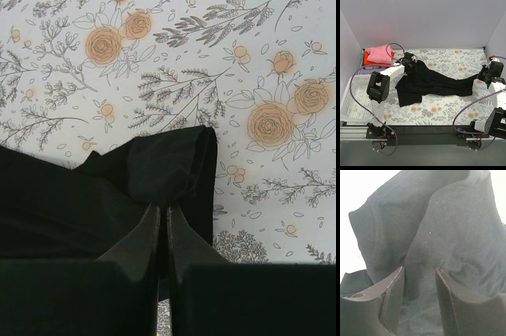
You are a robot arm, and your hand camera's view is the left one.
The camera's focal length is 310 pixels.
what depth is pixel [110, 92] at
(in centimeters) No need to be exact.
31 centimeters.

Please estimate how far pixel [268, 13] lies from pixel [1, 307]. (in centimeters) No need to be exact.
31 centimeters.

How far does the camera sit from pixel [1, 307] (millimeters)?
31 millimeters.

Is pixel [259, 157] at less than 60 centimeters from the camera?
Yes.

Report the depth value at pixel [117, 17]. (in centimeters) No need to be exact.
31 centimeters.

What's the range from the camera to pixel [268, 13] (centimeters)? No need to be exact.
27 centimeters.

